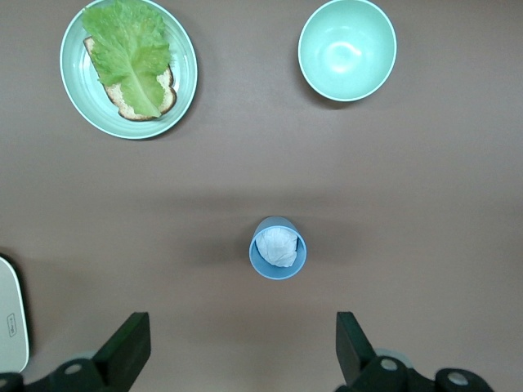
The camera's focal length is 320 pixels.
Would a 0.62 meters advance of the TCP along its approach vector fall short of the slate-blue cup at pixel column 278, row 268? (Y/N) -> N
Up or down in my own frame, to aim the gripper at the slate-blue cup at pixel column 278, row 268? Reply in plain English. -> In the gripper's own frame, pointing straight at the slate-blue cup at pixel column 278, row 268 requires the gripper to move down.
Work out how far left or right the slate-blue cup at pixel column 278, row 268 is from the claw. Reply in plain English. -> The arm's lateral step to align the jaws with the slate-blue cup at pixel column 278, row 268 is 1.2 inches to the right.
